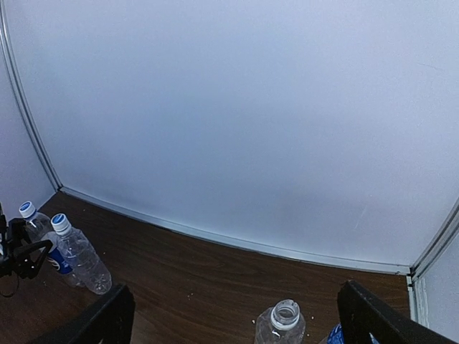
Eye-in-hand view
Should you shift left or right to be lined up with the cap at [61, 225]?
left

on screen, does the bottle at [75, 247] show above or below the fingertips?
above

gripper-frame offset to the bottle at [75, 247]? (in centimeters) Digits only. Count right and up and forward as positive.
-27.9, -17.8, 20.4

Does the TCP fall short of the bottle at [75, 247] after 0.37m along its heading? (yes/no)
no

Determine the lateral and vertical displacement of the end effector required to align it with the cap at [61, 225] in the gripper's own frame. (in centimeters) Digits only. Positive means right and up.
-28.8, -12.8

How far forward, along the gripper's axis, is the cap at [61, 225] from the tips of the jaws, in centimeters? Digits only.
20.1

